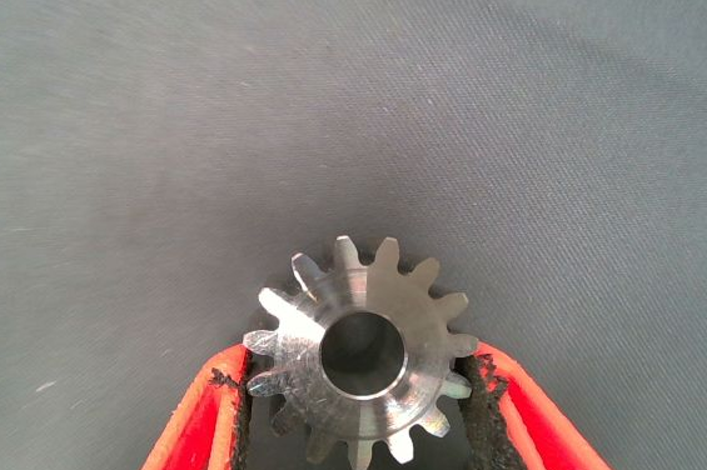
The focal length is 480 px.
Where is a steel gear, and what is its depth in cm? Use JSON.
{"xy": [374, 299], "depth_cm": 8.4}
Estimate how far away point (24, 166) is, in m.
0.104
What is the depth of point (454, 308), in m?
0.087
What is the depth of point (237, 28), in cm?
10.9
